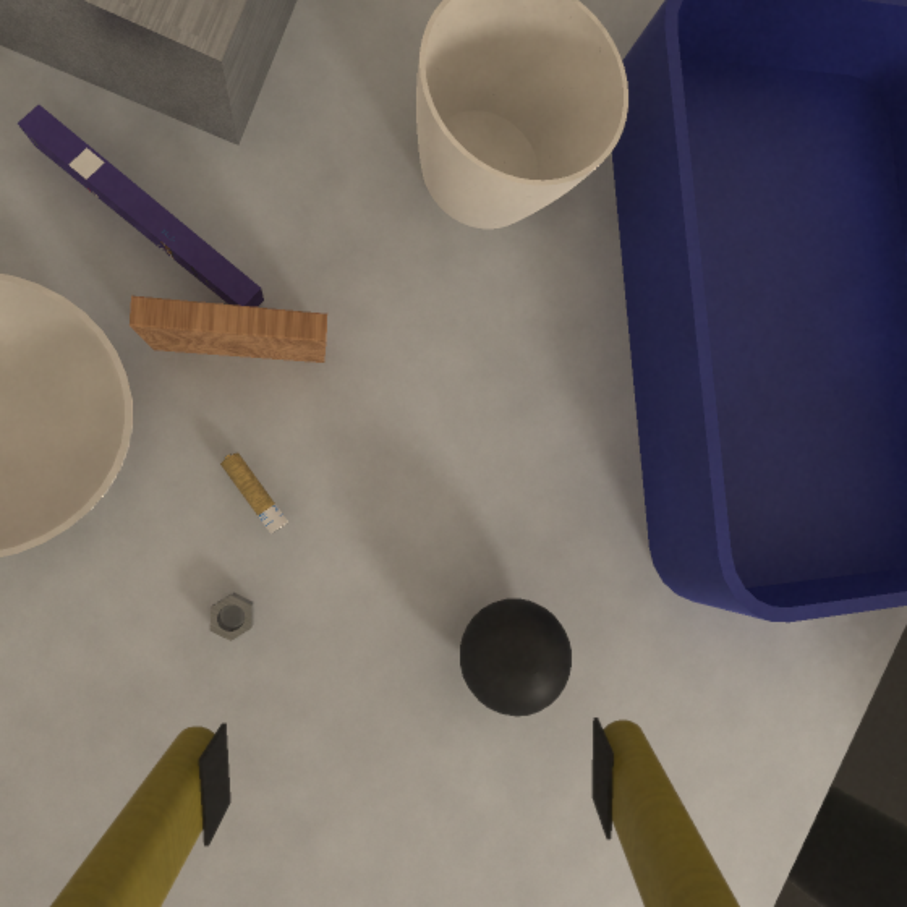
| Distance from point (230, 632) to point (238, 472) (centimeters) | 7.8 |
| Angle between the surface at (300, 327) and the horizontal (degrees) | 0 |
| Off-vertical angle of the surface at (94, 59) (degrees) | 0 |
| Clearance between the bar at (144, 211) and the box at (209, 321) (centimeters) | 0.7 |
